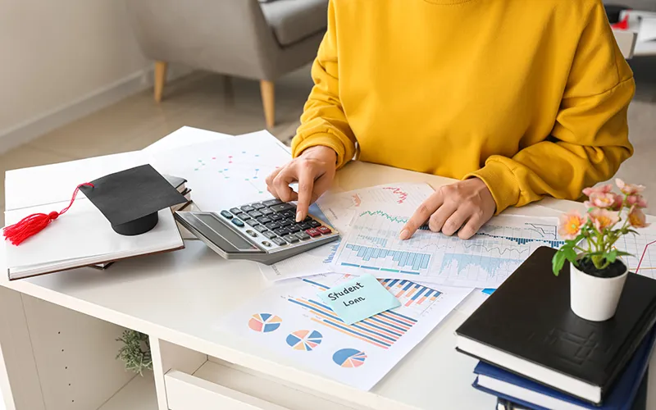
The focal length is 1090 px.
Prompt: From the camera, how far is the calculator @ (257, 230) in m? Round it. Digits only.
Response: 1.5

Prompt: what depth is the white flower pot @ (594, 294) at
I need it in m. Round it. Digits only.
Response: 1.2

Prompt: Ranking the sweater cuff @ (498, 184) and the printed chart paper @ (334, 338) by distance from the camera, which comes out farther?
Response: sweater cuff

